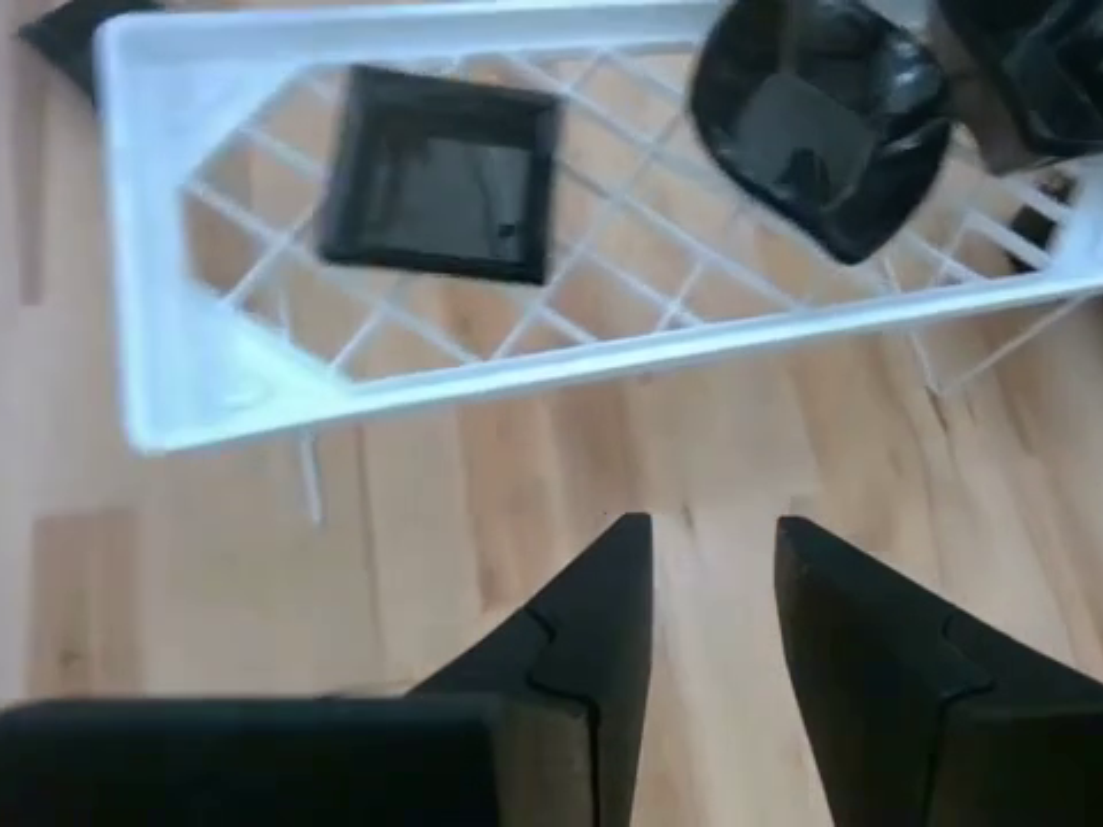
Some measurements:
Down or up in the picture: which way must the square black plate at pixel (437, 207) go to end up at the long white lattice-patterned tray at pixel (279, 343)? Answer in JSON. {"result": "down"}
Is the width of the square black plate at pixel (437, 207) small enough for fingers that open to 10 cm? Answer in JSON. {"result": true}
